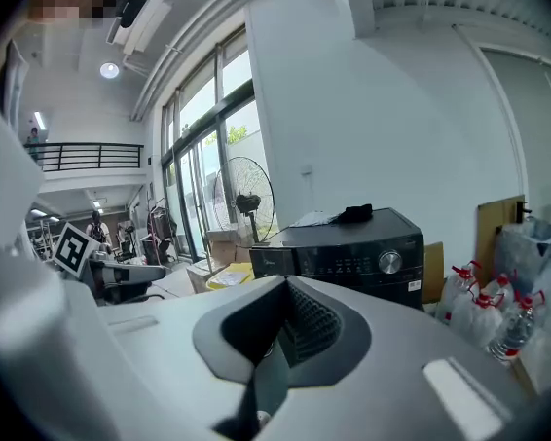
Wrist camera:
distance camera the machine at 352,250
38 centimeters
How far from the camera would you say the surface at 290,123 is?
117 centimeters
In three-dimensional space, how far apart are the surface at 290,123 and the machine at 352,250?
127 centimeters
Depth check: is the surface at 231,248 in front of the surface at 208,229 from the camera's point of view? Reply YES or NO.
YES
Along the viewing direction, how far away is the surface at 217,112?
197 centimeters
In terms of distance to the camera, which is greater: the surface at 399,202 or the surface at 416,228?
the surface at 399,202
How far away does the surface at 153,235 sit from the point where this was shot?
309 centimeters
